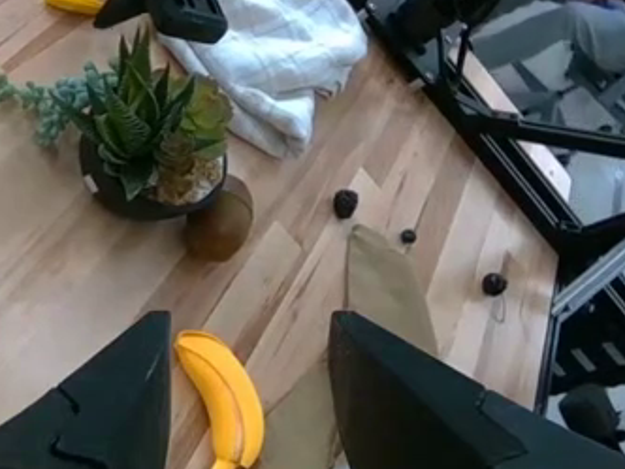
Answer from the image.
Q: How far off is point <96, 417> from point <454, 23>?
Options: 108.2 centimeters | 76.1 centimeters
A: 76.1 centimeters
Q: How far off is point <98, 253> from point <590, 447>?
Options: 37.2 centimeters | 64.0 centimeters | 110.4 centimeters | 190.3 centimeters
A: 37.2 centimeters
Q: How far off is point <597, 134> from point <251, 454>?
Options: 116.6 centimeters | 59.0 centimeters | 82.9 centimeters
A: 59.0 centimeters
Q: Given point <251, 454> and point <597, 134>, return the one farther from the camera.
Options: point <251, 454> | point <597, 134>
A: point <597, 134>
